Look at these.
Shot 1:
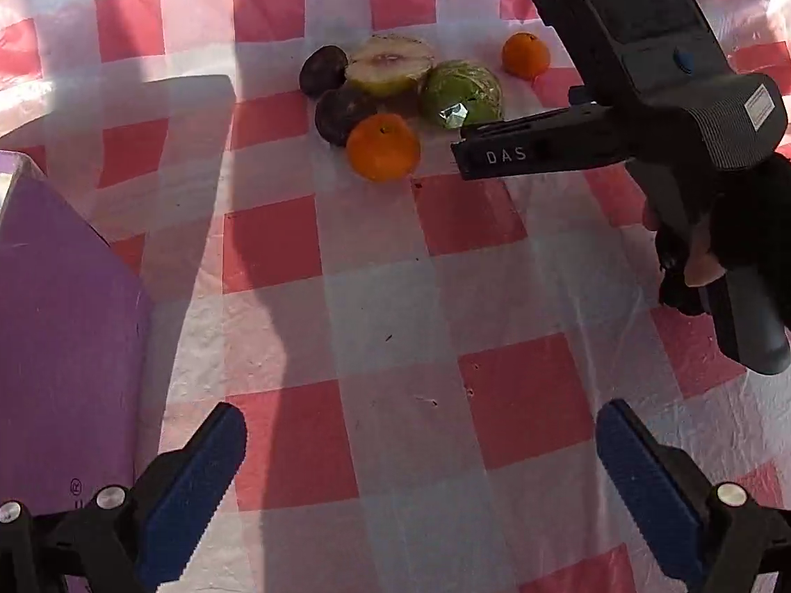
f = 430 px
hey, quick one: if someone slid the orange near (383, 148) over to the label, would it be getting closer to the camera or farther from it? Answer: closer
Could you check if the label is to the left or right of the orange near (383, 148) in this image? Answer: right
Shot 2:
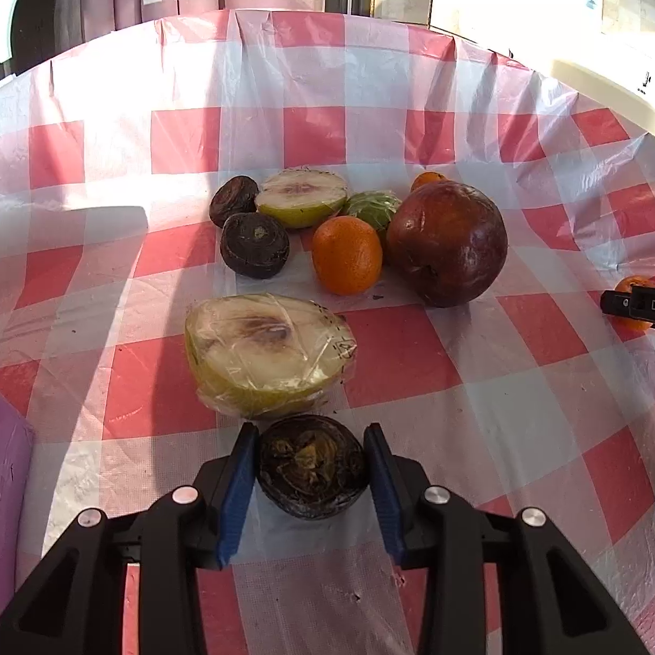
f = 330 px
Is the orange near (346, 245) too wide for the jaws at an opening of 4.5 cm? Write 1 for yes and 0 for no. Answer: 0
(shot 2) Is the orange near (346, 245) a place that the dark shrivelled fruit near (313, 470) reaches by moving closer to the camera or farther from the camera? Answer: farther
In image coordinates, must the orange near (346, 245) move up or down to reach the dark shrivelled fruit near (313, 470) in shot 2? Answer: down
